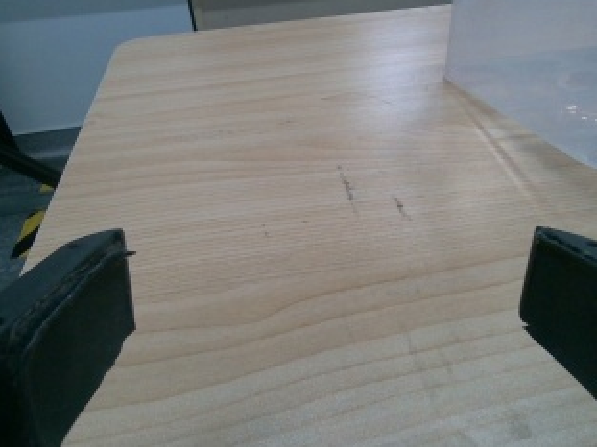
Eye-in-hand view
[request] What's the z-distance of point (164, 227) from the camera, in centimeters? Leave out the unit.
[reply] 20.0
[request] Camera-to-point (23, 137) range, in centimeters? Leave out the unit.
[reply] 128.6
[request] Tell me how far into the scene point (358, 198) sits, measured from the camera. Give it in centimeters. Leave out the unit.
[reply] 21.1
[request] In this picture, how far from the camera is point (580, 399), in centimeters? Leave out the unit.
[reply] 13.1
